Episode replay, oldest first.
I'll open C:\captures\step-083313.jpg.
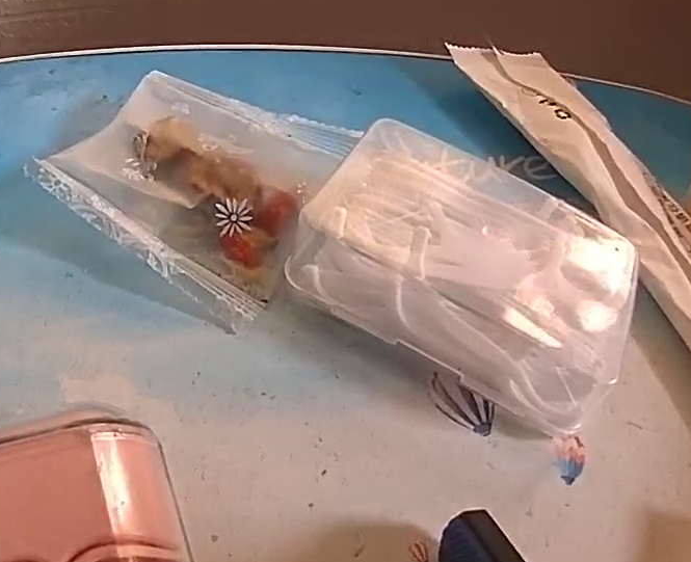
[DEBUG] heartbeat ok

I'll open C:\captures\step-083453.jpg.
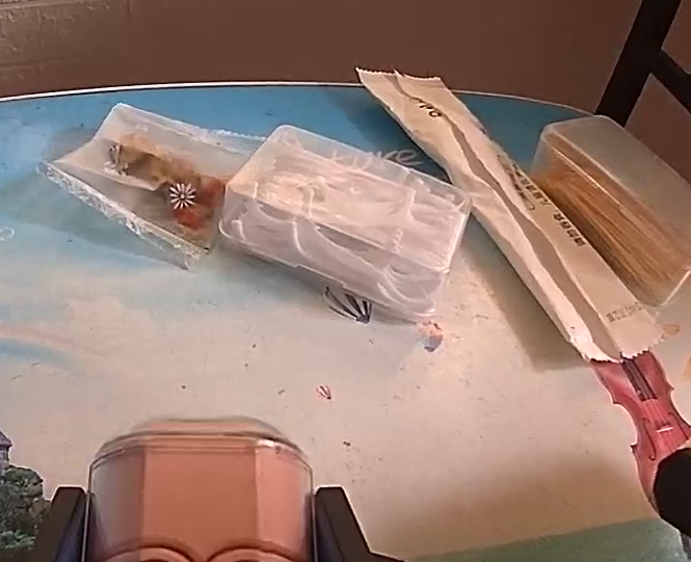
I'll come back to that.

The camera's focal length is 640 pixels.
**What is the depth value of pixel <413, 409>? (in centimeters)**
approximately 18.9 centimeters

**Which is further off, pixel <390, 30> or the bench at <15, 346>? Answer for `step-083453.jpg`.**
pixel <390, 30>

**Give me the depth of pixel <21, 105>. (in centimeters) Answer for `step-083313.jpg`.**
approximately 18.7 centimeters

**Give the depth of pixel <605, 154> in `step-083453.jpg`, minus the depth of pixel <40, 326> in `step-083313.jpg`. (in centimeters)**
13.7 centimeters

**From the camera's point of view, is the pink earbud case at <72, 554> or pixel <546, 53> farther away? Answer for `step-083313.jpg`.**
pixel <546, 53>

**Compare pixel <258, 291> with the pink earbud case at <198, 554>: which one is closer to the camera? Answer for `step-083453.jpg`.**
the pink earbud case at <198, 554>

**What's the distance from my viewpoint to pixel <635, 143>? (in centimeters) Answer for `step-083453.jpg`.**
approximately 28.7 centimeters

